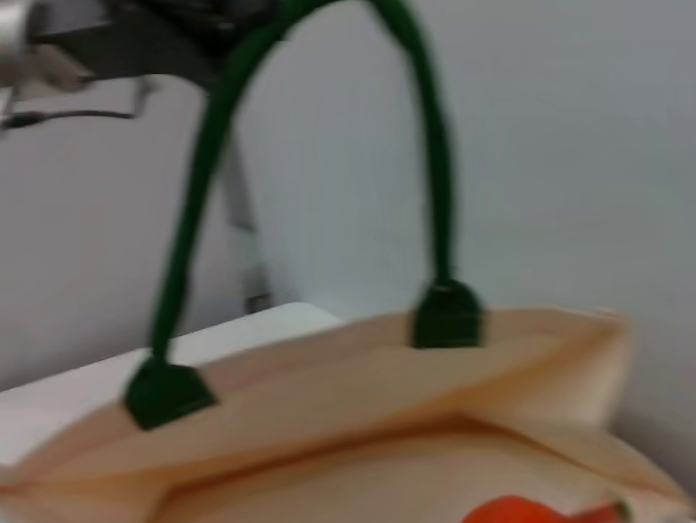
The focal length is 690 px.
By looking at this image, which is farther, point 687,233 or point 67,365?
point 67,365

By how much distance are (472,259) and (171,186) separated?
1.488 feet

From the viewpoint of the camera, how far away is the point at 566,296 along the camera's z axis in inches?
20.39

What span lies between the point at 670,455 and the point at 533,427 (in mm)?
112

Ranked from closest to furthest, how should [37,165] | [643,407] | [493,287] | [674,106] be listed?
[674,106] < [643,407] < [493,287] < [37,165]

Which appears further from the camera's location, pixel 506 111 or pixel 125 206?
pixel 125 206

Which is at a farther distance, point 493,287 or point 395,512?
point 493,287

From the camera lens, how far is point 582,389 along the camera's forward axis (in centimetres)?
40.0

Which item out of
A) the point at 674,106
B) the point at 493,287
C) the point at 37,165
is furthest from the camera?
the point at 37,165

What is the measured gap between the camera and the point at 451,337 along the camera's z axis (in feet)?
1.266

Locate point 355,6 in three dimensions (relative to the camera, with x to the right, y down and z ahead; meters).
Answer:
(0.008, -0.244, 0.662)

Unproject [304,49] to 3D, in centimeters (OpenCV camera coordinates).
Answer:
(-4.8, -23.5, 76.7)

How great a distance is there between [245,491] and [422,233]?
0.299 m

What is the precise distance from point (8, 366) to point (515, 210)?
60.3cm

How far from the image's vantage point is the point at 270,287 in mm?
1012

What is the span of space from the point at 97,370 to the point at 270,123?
366 mm

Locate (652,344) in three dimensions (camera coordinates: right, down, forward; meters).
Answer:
(0.204, 0.056, 0.462)

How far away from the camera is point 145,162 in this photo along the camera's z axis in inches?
34.26

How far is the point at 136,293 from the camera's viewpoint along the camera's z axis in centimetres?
88.2

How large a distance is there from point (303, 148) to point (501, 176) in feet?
1.115

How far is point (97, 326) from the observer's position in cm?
85.8

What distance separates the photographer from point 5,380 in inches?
31.67

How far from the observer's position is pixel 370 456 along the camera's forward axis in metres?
0.495
